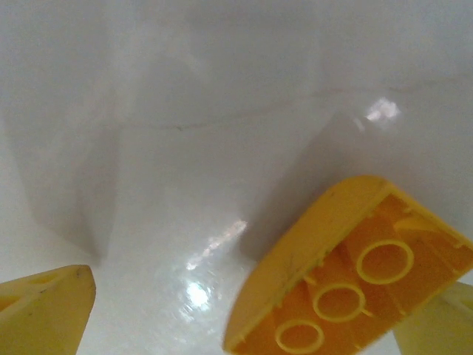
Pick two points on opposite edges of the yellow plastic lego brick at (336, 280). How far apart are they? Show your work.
Physical span: about 3.8 cm
Edge pixels: (293, 224), (379, 336)
Span in pixels = sqrt((379 - 293)^2 + (336 - 224)^2) = 141 px
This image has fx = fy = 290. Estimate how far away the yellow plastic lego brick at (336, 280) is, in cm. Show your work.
Depth = focal length * physical span / span in pixels = 290 * 3.8 / 141 = 7.8 cm
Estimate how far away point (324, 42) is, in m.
0.07
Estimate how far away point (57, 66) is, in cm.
7.2
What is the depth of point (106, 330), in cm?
11.2
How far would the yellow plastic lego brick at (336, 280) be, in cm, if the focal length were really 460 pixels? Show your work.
Depth = focal length * physical span / span in pixels = 460 * 3.8 / 141 = 12.4 cm
